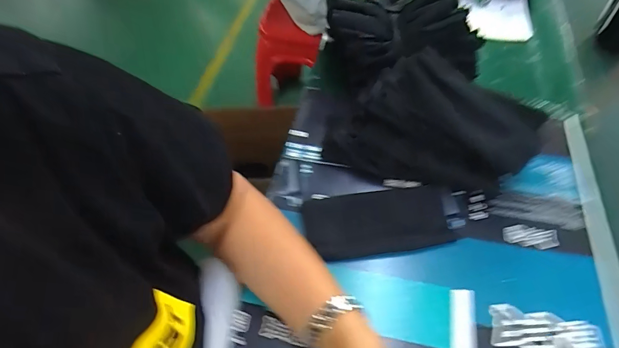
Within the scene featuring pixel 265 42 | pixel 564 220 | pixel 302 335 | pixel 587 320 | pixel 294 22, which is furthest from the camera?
pixel 265 42

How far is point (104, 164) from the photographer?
19.7cm

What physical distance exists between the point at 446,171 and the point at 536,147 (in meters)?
0.093

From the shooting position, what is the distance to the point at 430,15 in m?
0.477

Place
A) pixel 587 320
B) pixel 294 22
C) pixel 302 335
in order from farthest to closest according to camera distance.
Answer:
pixel 294 22 → pixel 587 320 → pixel 302 335

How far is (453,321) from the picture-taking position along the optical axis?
0.365m

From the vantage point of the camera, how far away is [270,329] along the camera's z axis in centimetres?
36.6

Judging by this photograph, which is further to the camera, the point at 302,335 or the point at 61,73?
the point at 302,335

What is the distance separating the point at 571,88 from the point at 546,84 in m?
0.032

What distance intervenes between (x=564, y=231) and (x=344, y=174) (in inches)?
10.01

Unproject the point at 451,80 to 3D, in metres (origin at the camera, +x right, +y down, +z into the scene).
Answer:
(0.182, -0.121, 0.468)

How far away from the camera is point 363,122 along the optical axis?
44.3 centimetres

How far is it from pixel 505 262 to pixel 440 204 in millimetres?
90

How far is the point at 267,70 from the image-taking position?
1.217m

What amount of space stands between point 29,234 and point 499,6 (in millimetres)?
716

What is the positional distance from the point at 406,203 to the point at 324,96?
0.195 m

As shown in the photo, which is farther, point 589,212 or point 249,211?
point 589,212

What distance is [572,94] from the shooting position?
19.84 inches

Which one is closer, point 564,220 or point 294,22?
point 564,220

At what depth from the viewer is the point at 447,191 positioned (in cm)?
43.5

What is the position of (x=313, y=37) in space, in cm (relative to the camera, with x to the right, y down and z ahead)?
(1.2, -38.3, 102.0)

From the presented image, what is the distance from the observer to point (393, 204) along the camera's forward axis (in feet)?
1.397

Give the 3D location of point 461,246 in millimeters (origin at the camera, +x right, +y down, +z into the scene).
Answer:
(170, 81, 407)
